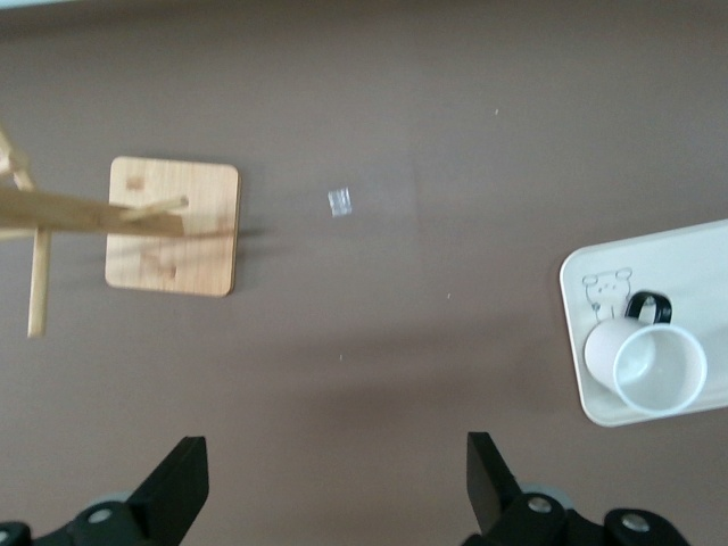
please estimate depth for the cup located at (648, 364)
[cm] 53.4 centimeters from the camera.
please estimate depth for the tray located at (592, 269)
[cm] 52.7 centimeters from the camera.
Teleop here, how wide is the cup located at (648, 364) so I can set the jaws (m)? roughly 0.095 meters
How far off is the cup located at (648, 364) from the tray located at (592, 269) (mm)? About 138 millimeters.
